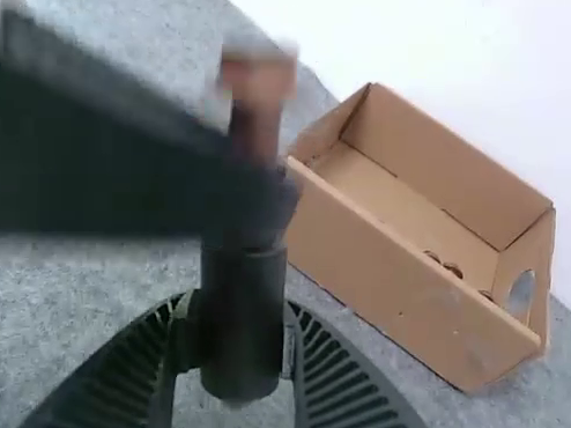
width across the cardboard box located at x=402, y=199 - 20 centimetres
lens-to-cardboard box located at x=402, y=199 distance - 47 centimetres
